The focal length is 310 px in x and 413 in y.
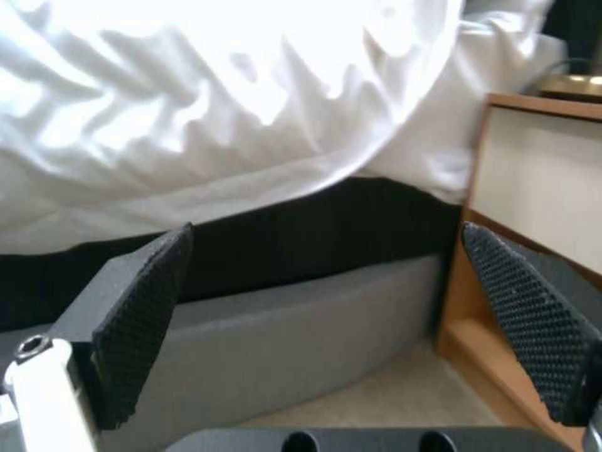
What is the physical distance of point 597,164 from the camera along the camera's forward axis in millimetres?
394

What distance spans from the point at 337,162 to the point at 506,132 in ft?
1.053

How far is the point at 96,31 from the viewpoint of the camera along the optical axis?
0.295 meters

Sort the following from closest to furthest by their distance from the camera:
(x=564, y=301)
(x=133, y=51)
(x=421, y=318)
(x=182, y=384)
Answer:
(x=564, y=301) → (x=133, y=51) → (x=182, y=384) → (x=421, y=318)

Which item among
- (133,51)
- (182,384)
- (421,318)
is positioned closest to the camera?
(133,51)

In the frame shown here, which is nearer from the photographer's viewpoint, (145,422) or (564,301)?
(564,301)

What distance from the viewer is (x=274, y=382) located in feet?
1.891

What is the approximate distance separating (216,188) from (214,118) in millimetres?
65

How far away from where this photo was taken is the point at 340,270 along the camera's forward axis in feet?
1.903

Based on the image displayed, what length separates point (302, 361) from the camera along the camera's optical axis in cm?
58.5

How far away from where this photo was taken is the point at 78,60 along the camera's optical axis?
0.966 feet

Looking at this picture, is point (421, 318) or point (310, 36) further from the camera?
point (421, 318)

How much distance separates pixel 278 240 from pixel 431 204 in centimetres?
32.7

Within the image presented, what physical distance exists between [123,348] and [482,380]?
2.274 feet

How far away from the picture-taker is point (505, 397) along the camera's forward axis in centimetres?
55.4

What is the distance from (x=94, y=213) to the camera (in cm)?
33.9

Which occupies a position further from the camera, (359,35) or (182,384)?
(182,384)

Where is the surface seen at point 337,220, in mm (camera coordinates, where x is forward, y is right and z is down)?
(530, 62, -10)

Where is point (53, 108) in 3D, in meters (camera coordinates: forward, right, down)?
(0.293, -0.244, -0.088)

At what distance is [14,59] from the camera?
0.912 ft

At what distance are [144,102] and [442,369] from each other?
2.236 ft

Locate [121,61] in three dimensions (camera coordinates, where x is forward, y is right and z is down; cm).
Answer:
(30.5, -18.4, -12.8)

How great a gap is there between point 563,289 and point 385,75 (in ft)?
1.085
